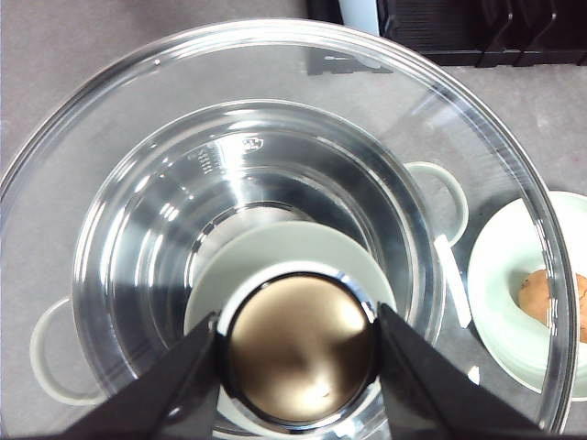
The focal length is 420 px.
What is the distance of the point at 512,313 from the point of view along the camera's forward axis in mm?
425

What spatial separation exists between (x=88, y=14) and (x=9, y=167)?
0.373 m

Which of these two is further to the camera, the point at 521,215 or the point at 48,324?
the point at 521,215

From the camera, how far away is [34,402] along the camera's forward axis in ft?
1.225

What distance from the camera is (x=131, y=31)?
1.455ft

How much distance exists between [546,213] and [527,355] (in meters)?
0.314

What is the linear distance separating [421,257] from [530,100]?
0.292 metres

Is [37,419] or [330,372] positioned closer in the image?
[330,372]

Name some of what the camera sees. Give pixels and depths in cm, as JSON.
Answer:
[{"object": "potato", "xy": [535, 294], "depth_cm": 39.5}]

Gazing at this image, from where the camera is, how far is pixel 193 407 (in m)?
0.077

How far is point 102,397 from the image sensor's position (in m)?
0.279

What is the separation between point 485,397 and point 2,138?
48.6 centimetres

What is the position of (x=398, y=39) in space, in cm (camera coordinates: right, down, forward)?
(10.3, -20.0, 46.5)

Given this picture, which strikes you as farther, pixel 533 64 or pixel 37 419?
pixel 533 64

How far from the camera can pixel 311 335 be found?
9.4cm

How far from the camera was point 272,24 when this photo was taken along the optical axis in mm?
163

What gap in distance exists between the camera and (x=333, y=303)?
3.76 inches

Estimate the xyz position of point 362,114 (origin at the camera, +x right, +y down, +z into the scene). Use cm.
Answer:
(6.2, -11.3, 44.8)
